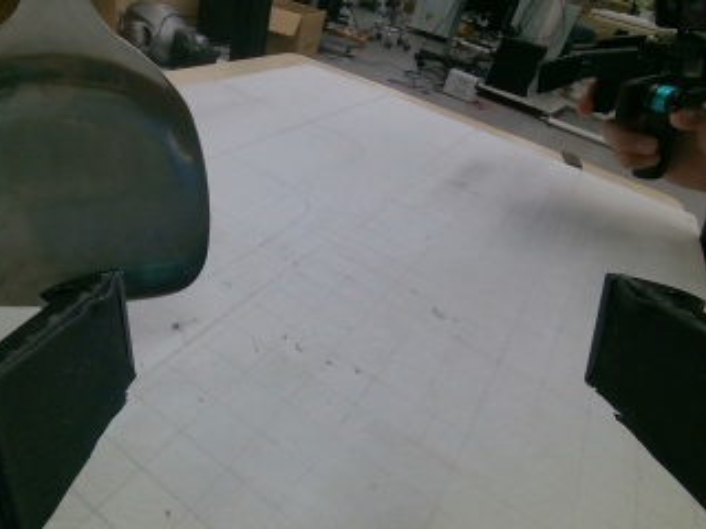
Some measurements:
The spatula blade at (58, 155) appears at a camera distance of 133 mm.
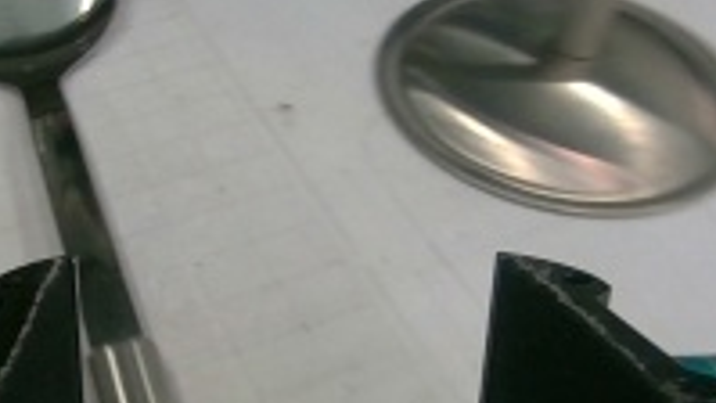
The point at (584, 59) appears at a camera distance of 338 mm.
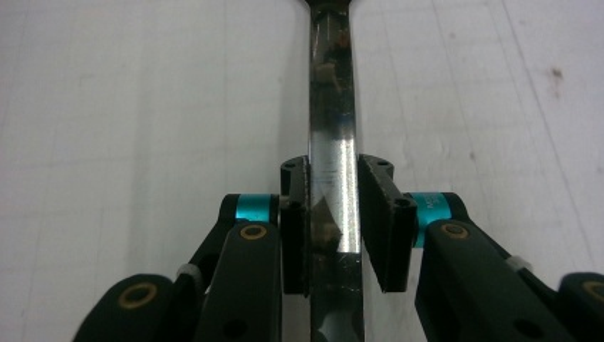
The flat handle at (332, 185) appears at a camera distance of 90 mm.
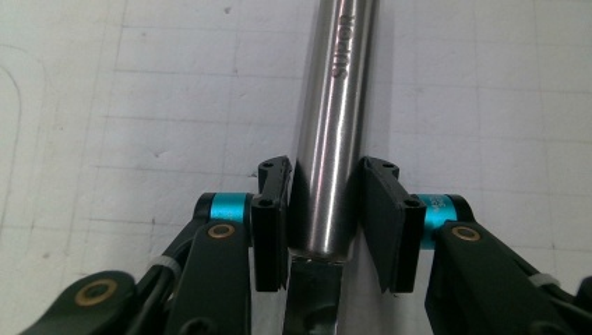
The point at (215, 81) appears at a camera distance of 118 mm.
